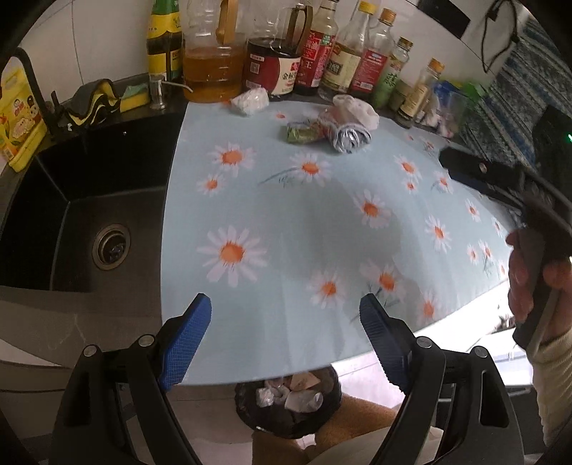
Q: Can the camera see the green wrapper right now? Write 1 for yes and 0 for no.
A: 1
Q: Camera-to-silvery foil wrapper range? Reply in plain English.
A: Approximately 27.6 centimetres.
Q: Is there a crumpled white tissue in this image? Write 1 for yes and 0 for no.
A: 1
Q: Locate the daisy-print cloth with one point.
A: (286, 214)
